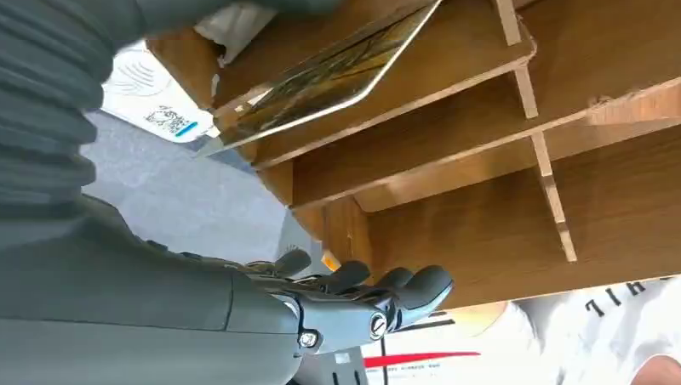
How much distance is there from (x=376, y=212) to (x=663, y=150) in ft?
0.49

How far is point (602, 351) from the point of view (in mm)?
632

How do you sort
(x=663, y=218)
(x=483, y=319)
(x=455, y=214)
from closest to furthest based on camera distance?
(x=663, y=218)
(x=455, y=214)
(x=483, y=319)

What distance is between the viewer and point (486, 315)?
61.9cm

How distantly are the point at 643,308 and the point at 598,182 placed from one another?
2.099 feet

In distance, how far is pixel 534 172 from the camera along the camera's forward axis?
7.82 inches

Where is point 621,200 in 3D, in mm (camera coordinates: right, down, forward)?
(131, 4, 169)

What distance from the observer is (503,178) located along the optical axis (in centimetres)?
20.7

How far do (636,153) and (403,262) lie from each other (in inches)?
5.04

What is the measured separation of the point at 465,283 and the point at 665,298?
26.23 inches

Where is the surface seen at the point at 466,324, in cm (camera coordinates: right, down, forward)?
(21.4, 22.5, 62.5)

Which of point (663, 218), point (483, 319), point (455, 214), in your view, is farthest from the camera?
point (483, 319)

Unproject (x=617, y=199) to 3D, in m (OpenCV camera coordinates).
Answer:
(0.130, 0.003, 0.170)

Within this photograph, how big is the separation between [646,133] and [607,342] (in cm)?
63.2

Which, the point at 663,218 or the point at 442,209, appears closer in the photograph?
the point at 663,218

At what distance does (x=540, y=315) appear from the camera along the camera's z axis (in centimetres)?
67.2

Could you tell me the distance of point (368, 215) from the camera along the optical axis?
9.50 inches

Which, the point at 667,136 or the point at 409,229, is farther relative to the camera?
the point at 409,229

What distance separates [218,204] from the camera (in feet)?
6.90

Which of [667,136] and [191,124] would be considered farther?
[191,124]

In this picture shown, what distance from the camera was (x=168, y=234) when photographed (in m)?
2.46

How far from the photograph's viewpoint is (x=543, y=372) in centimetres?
63.9
